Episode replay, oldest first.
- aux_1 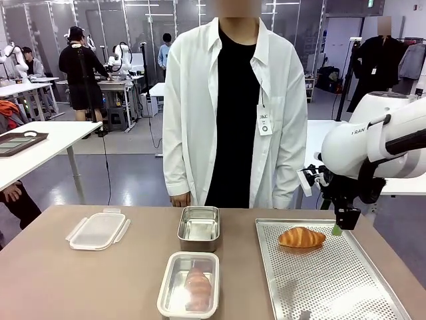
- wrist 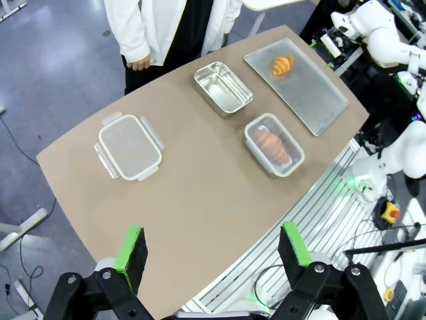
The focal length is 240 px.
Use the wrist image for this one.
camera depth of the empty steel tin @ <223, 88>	80.2cm
